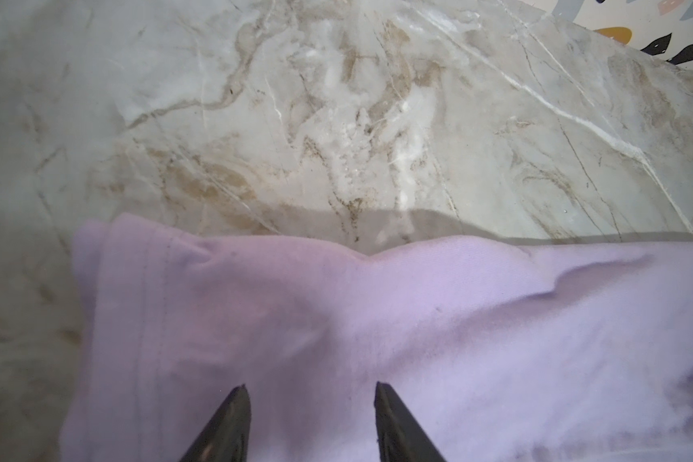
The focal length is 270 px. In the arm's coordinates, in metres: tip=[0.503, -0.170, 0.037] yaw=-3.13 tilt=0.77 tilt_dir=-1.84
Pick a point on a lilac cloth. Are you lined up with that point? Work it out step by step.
Lilac cloth: at (538, 352)
Spot straight below the gripper: (296, 391)
Gap right in the picture ≈ 0.125 m
Gap up in the picture ≈ 0.013 m
Picture right, in the arm's axes = (cos(yaw), sin(yaw)) = (cos(-3.13), sin(-3.13)) = (-1.000, -0.012)
Picture up, in the arm's axes = (-sin(yaw), cos(yaw)) = (0.012, -1.000)
Move = gap right × picture right + gap up × picture up = 0.125 × (-1.000, -0.012) + 0.013 × (0.012, -1.000) = (-0.125, -0.014) m
Target = tip + move = (0.503, -0.170) + (-0.125, -0.014) = (0.378, -0.184) m
Length of the move = √((-0.125)² + (-0.014)²) = 0.126 m
Lined up (within 0.02 m)? 0.126 ≥ 0.02, so no
